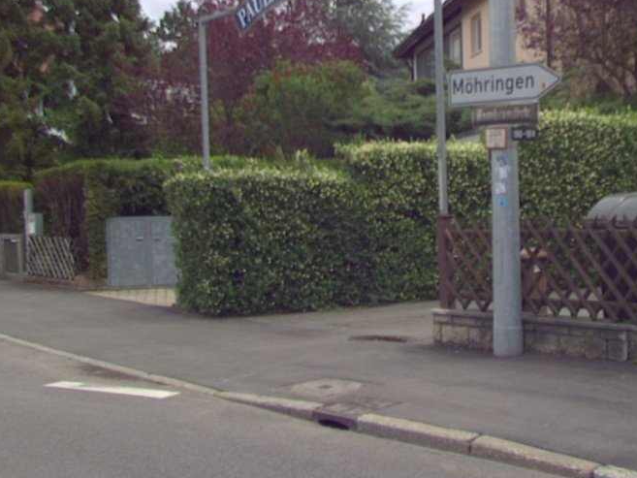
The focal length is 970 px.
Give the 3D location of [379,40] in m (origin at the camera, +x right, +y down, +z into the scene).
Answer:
(3.19, -10.10, 50.27)

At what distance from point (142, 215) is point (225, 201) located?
5.39 m

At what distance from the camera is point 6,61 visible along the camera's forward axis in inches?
916

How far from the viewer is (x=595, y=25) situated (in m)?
18.0

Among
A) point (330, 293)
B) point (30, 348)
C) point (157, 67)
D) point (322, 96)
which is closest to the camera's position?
point (30, 348)

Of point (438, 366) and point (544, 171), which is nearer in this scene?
point (438, 366)

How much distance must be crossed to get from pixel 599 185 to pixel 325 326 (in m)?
4.82

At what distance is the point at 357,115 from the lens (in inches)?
715

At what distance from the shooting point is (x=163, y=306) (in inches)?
566

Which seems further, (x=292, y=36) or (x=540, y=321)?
(x=292, y=36)

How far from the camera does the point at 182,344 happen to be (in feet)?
36.4

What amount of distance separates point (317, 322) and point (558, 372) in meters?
5.02

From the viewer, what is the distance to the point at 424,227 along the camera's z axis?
13673mm

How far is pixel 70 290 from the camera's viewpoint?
17.7 metres

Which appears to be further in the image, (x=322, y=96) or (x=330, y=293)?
(x=322, y=96)

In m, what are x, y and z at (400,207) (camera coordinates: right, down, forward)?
(1.16, -0.44, 13.58)

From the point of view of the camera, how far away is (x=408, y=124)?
17985 mm

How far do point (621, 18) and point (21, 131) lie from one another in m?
14.3

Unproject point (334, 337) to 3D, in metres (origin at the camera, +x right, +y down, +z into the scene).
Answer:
(0.18, 1.08, 10.88)

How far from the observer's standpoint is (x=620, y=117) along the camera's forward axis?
1391cm

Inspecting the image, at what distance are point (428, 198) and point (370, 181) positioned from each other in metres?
0.83

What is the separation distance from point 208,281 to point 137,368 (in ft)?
11.2

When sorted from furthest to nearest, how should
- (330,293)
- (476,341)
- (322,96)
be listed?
1. (322,96)
2. (330,293)
3. (476,341)
